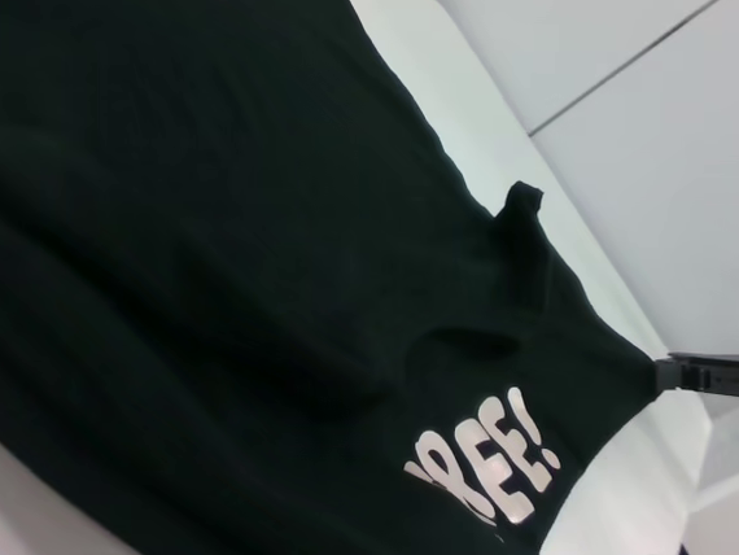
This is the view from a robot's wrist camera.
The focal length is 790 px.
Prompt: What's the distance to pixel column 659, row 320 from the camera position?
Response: 36 in, roughly.

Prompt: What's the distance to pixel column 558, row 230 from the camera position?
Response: 32 in, roughly.

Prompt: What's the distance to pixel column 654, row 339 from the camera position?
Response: 35 in, roughly.

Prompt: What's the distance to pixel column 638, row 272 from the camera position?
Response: 37 in, roughly.

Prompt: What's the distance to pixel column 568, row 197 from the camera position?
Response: 38 in, roughly.

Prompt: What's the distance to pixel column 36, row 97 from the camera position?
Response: 11 in, roughly.

